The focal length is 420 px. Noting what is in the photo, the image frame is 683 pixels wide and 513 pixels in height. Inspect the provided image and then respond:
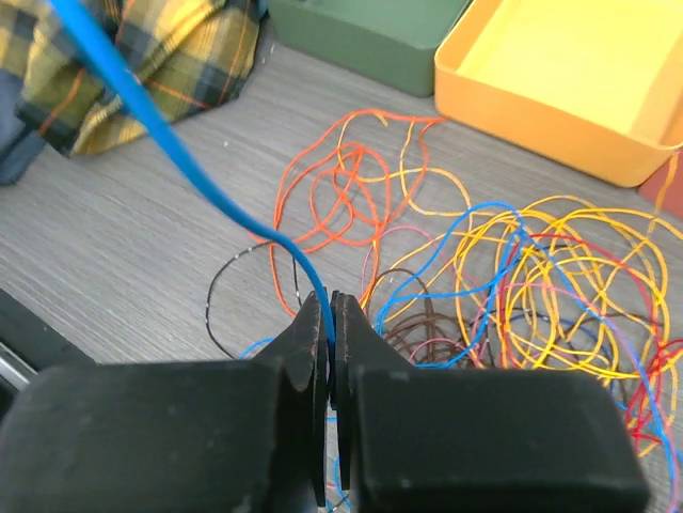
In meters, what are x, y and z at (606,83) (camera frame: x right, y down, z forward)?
(0.224, -0.146, 0.352)

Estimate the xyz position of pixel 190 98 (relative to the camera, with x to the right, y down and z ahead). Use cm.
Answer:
(-14.4, -14.8, 39.2)

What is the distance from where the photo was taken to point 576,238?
0.29 metres

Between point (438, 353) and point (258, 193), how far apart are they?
20.0 centimetres

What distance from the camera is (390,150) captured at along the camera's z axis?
365 millimetres

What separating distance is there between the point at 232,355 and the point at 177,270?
8.9 centimetres

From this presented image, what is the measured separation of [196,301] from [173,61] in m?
0.22

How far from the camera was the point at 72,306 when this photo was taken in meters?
0.35

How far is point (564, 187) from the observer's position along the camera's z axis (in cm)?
33.2

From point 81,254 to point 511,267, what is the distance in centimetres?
36.4

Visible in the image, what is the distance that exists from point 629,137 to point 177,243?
350 millimetres

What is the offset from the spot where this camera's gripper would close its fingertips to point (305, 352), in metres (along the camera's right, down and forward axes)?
(-0.005, 0.003, -0.059)

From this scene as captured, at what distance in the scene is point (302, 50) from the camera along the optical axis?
0.41 metres

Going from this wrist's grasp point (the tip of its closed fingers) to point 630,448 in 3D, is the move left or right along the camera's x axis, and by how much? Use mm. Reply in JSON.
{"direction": "right", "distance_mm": 24}

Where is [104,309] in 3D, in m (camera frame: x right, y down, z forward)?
(-0.200, 0.045, 0.347)

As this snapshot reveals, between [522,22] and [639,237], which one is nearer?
[639,237]

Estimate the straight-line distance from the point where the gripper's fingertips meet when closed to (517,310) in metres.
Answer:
0.20

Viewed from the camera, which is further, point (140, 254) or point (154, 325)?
point (140, 254)

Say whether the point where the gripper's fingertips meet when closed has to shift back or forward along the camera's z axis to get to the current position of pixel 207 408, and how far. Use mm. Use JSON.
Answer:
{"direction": "back", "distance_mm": 115}

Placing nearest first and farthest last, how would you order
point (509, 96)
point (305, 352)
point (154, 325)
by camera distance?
point (305, 352) < point (509, 96) < point (154, 325)

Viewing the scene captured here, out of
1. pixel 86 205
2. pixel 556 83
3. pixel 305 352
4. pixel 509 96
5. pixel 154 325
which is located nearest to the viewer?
pixel 305 352

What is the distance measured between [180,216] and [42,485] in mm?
365

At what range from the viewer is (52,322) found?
1.146 ft

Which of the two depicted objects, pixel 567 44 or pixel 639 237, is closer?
pixel 639 237

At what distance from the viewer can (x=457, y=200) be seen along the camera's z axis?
0.34 m

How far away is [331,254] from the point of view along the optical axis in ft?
1.11

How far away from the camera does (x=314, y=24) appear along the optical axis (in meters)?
0.37
